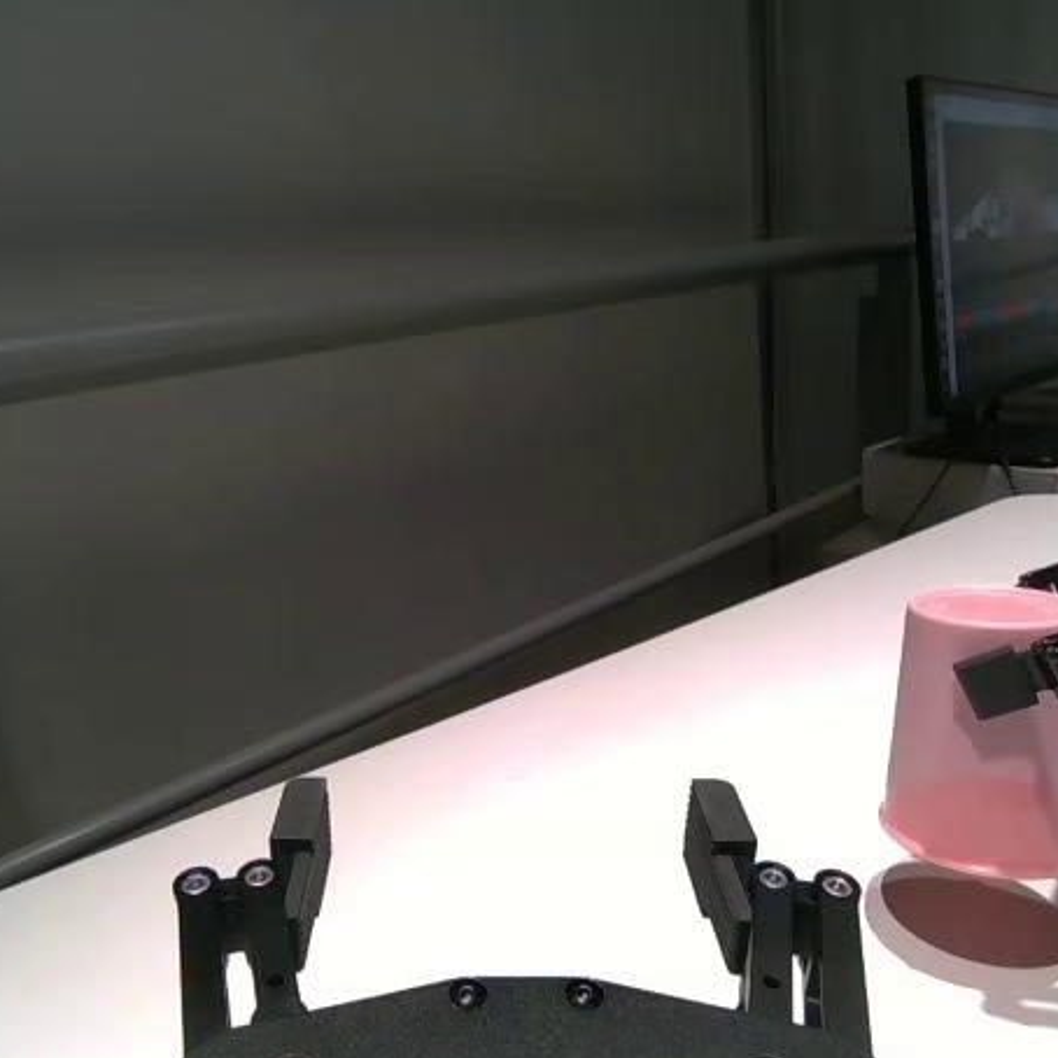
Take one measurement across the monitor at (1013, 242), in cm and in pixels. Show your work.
Physical size ≈ 36.0 cm
Edge pixels: (1009, 91), (1018, 387)
Apparent size = √((1018 − 1009)² + (387 − 91)²) = 296 px
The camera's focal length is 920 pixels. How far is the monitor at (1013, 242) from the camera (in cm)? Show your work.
Distance from the camera = focal length × physical size ÷ apparent size = 920 × 36.0 ÷ 296 = 111.9 cm
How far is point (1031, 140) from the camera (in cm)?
115.8
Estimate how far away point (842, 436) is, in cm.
167.8
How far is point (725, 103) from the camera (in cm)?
133.3
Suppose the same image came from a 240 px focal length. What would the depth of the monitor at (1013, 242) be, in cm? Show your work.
Distance from the camera = focal length × physical size ÷ apparent size = 240 × 36.0 ÷ 296 = 29.2 cm
